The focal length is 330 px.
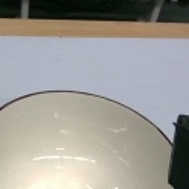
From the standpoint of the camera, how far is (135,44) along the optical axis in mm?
468

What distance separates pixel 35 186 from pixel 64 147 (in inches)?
1.30

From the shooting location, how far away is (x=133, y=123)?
0.215 meters

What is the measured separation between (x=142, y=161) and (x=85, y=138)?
4.1cm

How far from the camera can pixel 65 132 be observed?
221mm

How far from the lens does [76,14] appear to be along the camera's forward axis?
2.051 m

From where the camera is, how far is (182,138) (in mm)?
98

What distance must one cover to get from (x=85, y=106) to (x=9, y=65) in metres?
0.173

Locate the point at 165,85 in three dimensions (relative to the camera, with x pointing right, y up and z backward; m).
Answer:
(0.079, 0.009, -0.395)

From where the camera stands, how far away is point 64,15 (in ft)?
6.579

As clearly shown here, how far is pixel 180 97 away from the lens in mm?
381

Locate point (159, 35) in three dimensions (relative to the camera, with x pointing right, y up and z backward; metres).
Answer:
(0.100, 0.092, -0.554)

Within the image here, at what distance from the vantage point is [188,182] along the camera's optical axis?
0.095 metres

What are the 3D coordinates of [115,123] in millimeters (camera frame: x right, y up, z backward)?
(13, -19, -219)

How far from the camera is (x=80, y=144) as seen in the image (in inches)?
8.78
